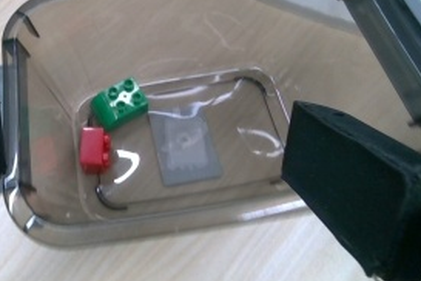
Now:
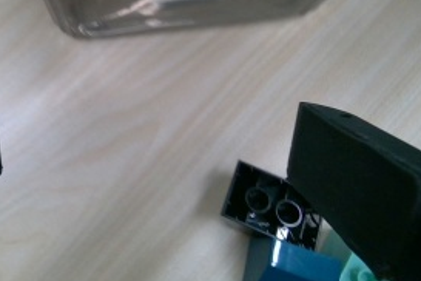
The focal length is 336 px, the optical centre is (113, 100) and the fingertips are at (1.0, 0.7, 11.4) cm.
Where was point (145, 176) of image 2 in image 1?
out of view
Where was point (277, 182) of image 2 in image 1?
out of view
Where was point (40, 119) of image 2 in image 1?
out of view
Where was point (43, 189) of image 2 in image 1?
out of view
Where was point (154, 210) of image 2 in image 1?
out of view
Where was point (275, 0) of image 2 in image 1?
[272, 172]
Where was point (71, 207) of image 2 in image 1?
out of view
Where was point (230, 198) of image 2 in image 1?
out of view
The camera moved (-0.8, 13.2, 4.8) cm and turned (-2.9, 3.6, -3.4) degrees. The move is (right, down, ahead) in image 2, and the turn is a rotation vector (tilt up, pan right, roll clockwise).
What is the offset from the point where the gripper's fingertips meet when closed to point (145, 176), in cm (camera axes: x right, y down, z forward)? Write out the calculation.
In image 1: out of view, so can't triangulate
Estimated depth ≈ 20.4 cm
Right of the camera = (x − centre x) × depth / focal length = (145 − 113) × 20.4 / 336 = 1.9 cm
Down from the camera = (y − centre y) × depth / focal length = (176 − 100) × 20.4 / 336 = 4.6 cm
From the fingertips = (right, down, depth) − fingertips = (1.9, 4.6, 20.4) − (1.0, 0.7, 11.4) = (0.9, 3.9, 9.0) cm
Is that point where the fingertips would close? no
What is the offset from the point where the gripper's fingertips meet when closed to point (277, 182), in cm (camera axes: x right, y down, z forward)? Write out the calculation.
In image 1: out of view, so can't triangulate
Estimated depth ≈ 17.9 cm
Right of the camera = (x − centre x) × depth / focal length = (277 − 113) × 17.9 / 336 = 8.7 cm
Down from the camera = (y − centre y) × depth / focal length = (182 − 100) × 17.9 / 336 = 4.4 cm
From the fingertips = (right, down, depth) − fingertips = (8.7, 4.4, 17.9) − (1.0, 0.7, 11.4) = (7.7, 3.7, 6.5) cm
Is that point where the fingertips would close? no
